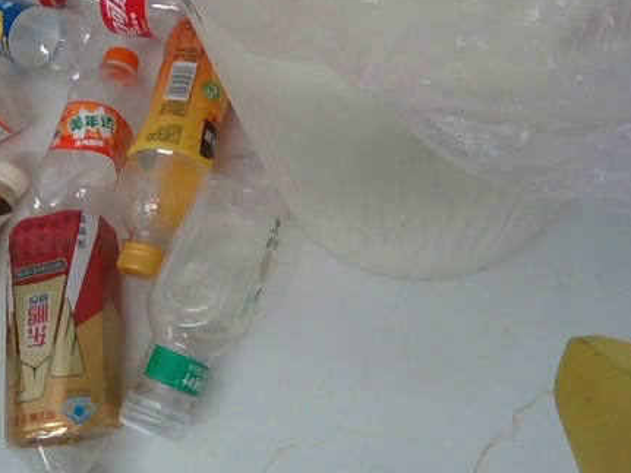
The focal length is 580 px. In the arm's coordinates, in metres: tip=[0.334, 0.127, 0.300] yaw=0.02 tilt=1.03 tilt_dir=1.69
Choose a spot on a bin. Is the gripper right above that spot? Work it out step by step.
Bin: pixel (412, 199)
Where the gripper would land: (348, 469)
Offset right in the picture ≈ 0.041 m
Offset up in the picture ≈ 0.099 m
Picture right, in the arm's axes = (cos(yaw), sin(yaw)) = (cos(0.02), sin(0.02)) = (1.000, 0.020)
Picture up, in the arm's axes = (-sin(yaw), cos(yaw)) = (-0.020, 1.000)
Move = offset right × picture right + offset up × picture up = 0.041 × (1.000, 0.020) + 0.099 × (-0.020, 1.000) = (0.039, 0.100) m
New position = tip + move = (0.334, 0.127) + (0.039, 0.100) = (0.373, 0.227) m
Length of the move = √(0.039² + 0.100²) = 0.107 m
Lined up (within 0.02 m)? 0.107 ≥ 0.02, so no
